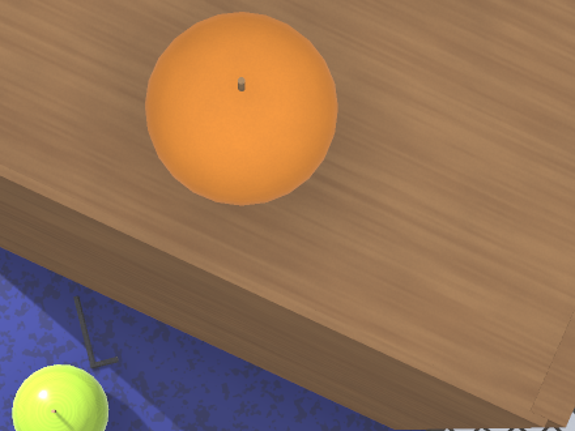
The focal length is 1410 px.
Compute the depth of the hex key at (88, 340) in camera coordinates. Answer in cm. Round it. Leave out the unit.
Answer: 108
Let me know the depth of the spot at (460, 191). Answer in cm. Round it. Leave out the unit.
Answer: 55
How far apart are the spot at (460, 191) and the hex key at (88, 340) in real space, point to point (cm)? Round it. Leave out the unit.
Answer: 59
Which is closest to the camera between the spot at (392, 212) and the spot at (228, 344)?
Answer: spot at (392, 212)
